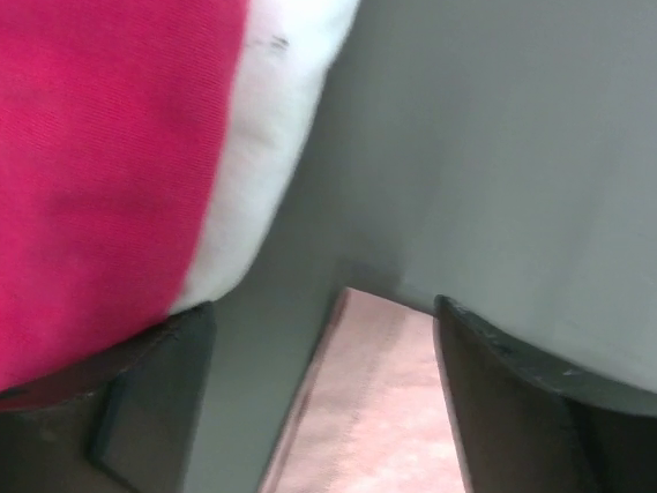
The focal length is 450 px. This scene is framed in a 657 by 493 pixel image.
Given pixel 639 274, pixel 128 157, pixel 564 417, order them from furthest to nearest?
1. pixel 639 274
2. pixel 128 157
3. pixel 564 417

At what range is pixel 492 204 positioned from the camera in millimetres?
172

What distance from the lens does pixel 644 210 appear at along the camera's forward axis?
0.184 meters

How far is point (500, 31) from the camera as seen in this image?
0.164m

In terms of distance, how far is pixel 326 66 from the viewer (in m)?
0.129

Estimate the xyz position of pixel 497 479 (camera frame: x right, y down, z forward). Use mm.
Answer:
(36, 49, 95)

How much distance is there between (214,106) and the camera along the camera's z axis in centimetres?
10.8

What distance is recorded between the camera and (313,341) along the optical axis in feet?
0.546

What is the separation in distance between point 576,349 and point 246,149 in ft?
0.513

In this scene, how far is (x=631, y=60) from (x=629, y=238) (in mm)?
69

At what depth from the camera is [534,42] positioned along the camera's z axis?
0.167m

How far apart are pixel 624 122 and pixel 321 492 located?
0.187 m

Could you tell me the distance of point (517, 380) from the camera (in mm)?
84

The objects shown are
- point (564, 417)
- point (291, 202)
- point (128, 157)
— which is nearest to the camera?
point (564, 417)

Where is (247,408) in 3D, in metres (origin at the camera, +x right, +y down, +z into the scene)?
(-0.030, 0.060, 0.165)

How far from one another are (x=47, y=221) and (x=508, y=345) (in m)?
0.107

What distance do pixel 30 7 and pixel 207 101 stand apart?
40 mm

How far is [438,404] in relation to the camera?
0.586 ft

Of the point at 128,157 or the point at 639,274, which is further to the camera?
the point at 639,274

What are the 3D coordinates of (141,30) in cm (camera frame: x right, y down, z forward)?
(-4.0, -4.6, 9.6)

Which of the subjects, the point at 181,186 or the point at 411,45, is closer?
the point at 181,186

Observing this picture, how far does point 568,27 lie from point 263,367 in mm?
169
